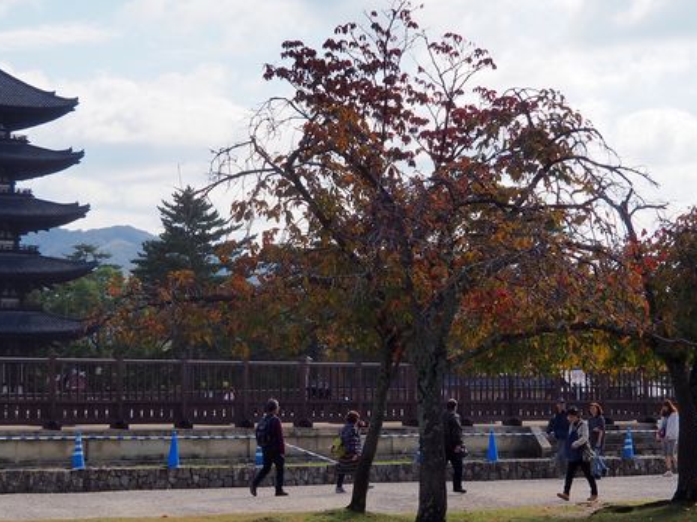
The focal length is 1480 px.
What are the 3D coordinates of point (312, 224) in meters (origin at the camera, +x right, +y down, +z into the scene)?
(-0.50, -0.50, 20.35)

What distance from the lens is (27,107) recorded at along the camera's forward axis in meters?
49.7

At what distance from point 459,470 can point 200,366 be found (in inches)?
385

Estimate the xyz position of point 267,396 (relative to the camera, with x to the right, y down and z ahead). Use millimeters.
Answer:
(-1966, 3274, 35764)

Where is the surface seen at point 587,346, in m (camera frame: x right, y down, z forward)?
(3.69, 1.32, 22.96)

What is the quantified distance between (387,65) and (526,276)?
4.93m

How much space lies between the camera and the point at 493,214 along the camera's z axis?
20.1 meters

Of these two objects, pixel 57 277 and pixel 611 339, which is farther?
pixel 57 277

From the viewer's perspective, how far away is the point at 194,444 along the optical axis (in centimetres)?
3233

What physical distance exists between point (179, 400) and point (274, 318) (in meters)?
14.7

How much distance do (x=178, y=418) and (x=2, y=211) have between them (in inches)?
679

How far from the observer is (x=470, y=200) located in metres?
19.6

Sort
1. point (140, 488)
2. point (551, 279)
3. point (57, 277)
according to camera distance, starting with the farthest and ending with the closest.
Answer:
point (57, 277) → point (140, 488) → point (551, 279)

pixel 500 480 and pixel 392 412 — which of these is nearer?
pixel 500 480

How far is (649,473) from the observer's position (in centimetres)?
3348

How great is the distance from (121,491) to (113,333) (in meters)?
5.73

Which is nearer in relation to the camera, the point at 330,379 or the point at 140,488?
the point at 140,488

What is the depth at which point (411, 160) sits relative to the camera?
21.8 meters

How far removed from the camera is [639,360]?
2438cm

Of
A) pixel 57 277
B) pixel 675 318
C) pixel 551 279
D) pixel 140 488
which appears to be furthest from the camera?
pixel 57 277

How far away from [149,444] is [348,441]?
7.74 m

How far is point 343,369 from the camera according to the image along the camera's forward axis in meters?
36.8

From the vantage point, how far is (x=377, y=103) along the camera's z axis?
21941 millimetres
